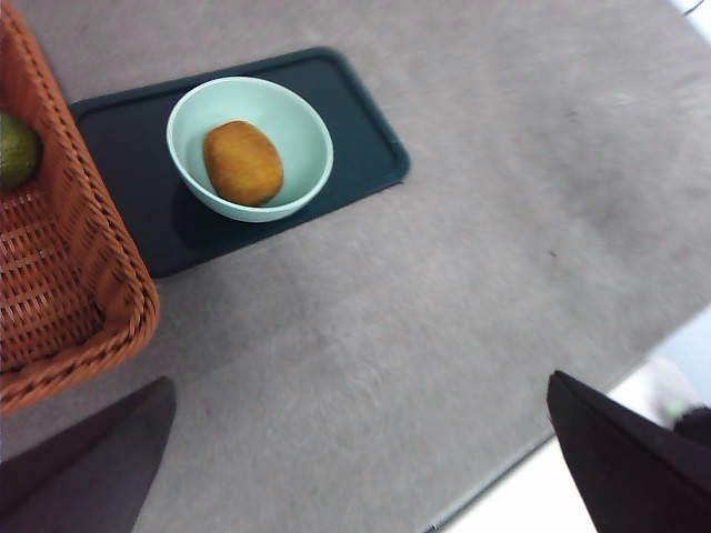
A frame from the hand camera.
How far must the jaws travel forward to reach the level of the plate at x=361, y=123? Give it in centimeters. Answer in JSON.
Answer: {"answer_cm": 40.7}
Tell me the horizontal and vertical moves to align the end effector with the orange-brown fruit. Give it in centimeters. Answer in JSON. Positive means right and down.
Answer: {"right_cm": -9.3, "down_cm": -1.0}
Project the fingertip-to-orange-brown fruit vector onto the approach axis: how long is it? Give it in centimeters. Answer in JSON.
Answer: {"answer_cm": 28.4}
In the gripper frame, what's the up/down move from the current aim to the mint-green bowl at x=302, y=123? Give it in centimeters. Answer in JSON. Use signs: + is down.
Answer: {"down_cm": -3.5}
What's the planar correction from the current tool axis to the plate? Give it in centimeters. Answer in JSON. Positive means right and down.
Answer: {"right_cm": -0.3, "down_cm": -3.0}
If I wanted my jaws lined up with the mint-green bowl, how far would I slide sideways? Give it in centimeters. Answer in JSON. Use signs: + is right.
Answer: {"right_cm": -5.2}
